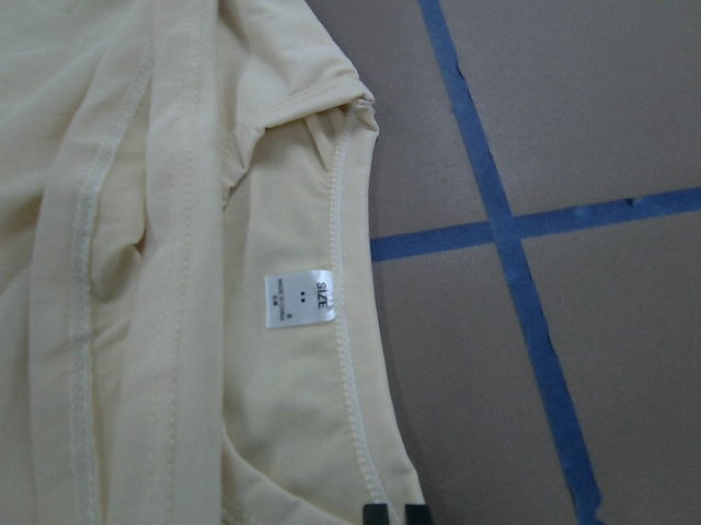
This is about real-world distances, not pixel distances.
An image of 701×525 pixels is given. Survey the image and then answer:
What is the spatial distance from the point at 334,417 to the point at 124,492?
0.233 feet

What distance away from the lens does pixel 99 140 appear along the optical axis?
0.215 metres

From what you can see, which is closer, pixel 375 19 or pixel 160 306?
pixel 160 306

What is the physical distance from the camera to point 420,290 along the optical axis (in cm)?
19.2

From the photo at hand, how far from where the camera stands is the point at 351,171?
213mm

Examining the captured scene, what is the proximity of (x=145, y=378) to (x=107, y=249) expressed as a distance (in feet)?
0.181

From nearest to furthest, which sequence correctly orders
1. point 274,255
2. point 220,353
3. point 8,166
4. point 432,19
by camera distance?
1. point 220,353
2. point 274,255
3. point 8,166
4. point 432,19

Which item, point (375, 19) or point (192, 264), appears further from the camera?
point (375, 19)

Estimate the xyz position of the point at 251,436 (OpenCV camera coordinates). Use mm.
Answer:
(-34, 60, 173)

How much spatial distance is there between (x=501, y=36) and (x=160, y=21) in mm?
159

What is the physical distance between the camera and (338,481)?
0.167 metres

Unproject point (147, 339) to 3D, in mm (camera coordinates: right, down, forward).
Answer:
(-73, 28, 180)

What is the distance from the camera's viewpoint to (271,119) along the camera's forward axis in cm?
22.2

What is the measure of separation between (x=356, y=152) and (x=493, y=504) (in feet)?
0.469

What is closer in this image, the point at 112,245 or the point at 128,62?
the point at 112,245

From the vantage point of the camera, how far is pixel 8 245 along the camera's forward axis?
0.674ft

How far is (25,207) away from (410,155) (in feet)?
0.534

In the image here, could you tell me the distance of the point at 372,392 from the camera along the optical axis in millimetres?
177

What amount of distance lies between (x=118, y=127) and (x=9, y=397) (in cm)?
11.5

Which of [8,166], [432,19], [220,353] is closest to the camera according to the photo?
[220,353]

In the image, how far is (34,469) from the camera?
171mm

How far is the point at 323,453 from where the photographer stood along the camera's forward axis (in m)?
0.170

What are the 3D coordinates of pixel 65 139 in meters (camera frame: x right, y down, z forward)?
(-0.122, -0.052, 0.215)
